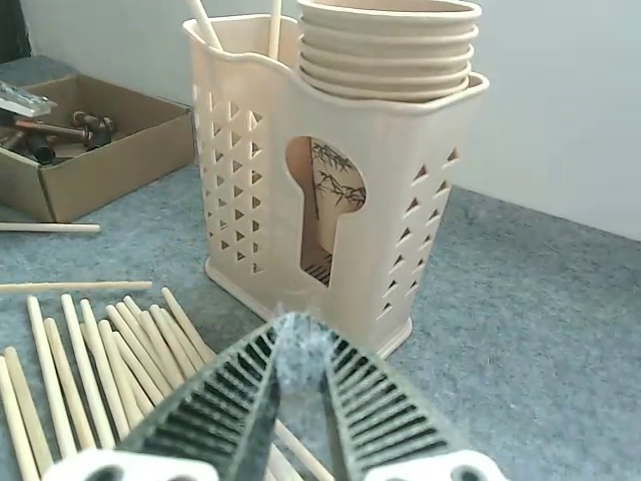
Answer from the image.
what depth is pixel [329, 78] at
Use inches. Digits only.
7
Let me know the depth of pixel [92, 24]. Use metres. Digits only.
0.58
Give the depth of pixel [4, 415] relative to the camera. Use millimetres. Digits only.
218
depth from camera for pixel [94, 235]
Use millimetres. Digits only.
336
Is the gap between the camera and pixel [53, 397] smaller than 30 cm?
Yes
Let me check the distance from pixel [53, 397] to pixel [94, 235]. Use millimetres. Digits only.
146
